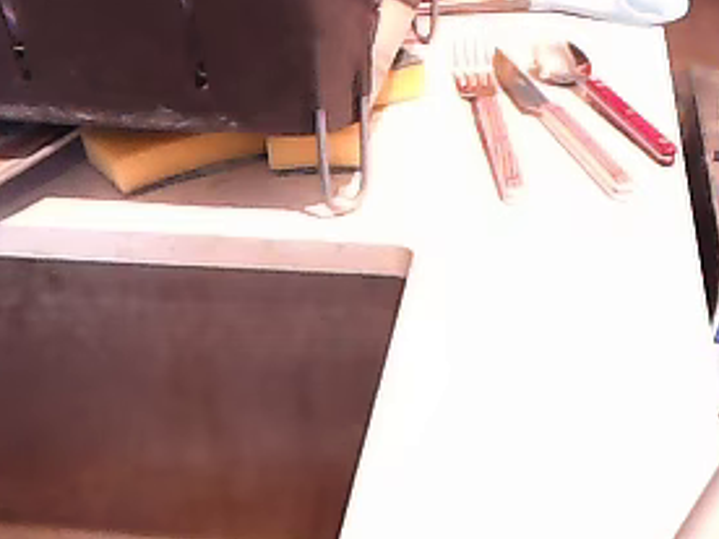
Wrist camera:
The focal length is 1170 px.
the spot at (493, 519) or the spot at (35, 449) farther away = spot at (35, 449)
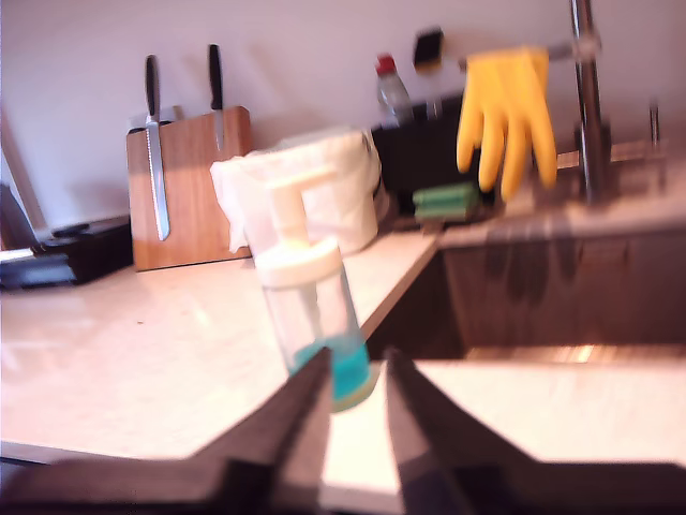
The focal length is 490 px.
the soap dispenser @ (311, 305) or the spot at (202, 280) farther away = spot at (202, 280)
